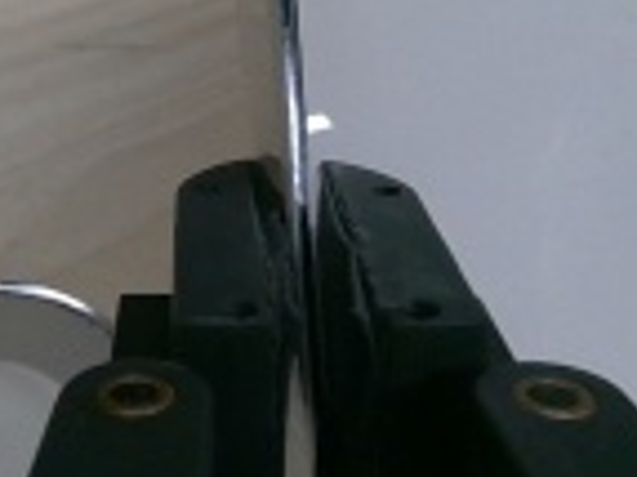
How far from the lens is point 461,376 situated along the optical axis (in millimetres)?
78

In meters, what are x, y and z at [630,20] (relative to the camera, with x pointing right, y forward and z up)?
(0.050, 0.162, 0.036)

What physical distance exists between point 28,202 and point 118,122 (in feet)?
0.100

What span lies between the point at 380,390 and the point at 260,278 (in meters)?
0.014

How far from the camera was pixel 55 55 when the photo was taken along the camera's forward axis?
0.216 metres

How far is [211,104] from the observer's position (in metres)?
0.230

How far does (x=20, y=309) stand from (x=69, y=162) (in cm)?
3.7

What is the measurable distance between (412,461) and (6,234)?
0.134 m

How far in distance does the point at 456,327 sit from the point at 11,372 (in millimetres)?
125

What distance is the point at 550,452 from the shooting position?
0.066 meters

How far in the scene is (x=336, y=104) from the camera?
5.20 inches

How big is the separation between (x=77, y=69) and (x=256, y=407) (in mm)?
156

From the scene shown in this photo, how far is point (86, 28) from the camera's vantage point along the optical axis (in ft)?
0.731

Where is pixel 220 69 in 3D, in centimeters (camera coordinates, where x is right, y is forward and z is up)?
(-2.5, 23.6, 4.2)

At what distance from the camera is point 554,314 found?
0.160 meters

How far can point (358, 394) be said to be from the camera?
0.281ft

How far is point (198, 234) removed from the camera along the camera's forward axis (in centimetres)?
9.0

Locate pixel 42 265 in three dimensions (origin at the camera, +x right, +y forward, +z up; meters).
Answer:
(-0.057, 0.193, -0.005)
